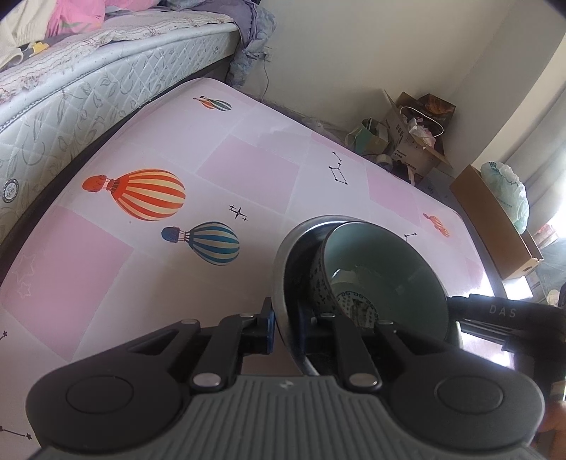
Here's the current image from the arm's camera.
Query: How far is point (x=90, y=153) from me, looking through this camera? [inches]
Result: 18.4 in
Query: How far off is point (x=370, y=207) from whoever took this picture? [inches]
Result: 13.0 in
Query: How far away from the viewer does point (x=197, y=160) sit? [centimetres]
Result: 25.2 cm
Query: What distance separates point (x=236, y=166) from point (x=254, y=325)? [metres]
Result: 0.207 m
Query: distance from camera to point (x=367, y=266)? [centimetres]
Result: 20.1 cm
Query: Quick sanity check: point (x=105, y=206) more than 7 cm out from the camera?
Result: yep
